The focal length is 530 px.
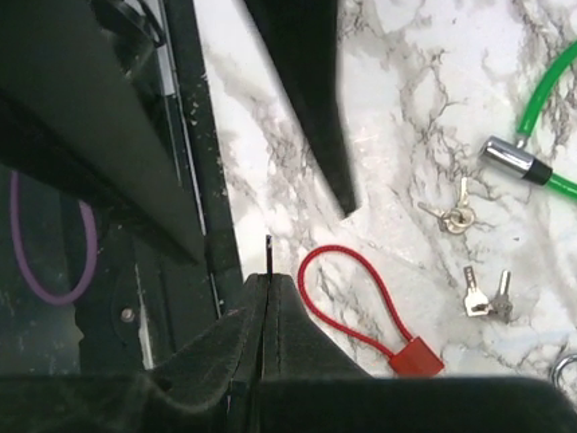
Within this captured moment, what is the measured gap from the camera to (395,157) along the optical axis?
465 millimetres

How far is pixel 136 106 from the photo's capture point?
0.449 ft

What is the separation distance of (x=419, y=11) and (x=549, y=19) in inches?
4.68

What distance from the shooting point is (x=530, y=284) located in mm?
429

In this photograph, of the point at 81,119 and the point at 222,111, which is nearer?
the point at 81,119

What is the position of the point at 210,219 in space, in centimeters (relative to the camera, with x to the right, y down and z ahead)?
(-7.0, 0.2, 47.5)

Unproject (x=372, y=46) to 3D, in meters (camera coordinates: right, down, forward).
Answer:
(0.079, -0.160, 0.493)

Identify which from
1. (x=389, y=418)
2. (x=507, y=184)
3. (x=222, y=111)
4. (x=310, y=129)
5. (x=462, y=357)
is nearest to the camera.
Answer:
(x=389, y=418)

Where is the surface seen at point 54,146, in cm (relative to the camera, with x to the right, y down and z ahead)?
(-4.2, -1.3, 9.5)

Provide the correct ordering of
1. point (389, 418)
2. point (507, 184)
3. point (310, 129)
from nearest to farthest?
point (389, 418) → point (310, 129) → point (507, 184)

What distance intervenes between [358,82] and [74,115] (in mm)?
411

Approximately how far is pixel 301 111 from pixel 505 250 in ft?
1.266

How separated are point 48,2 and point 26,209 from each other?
424mm

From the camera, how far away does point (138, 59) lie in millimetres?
392

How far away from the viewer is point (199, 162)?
0.487 meters

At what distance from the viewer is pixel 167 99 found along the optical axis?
50.5cm

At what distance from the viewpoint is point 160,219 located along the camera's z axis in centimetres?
12.5

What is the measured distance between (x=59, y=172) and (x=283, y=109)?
1.312 feet

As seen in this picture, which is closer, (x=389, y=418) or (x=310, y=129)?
(x=389, y=418)

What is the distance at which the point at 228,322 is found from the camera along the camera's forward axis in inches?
4.13

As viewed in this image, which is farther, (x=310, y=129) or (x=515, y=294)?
(x=515, y=294)

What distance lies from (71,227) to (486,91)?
0.394 metres

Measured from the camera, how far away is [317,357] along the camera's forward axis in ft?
0.282
